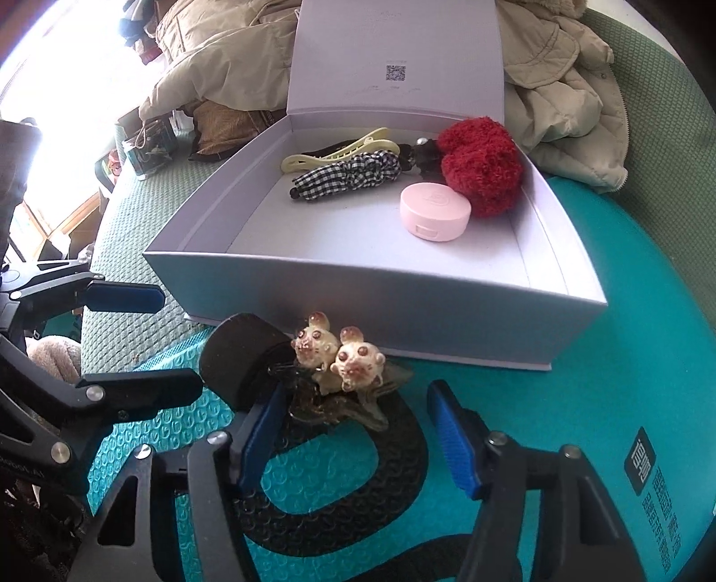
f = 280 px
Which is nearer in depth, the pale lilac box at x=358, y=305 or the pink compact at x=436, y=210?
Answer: The pale lilac box, it seems.
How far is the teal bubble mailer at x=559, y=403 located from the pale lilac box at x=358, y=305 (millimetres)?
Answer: I get 126 millimetres.
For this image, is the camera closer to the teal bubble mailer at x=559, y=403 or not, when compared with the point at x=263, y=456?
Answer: No.
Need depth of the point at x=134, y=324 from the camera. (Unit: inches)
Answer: That's 6.2 inches.
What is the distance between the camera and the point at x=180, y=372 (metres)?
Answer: The camera is 0.091 metres from the point at x=180, y=372.
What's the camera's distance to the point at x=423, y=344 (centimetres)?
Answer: The depth is 12.7 centimetres.
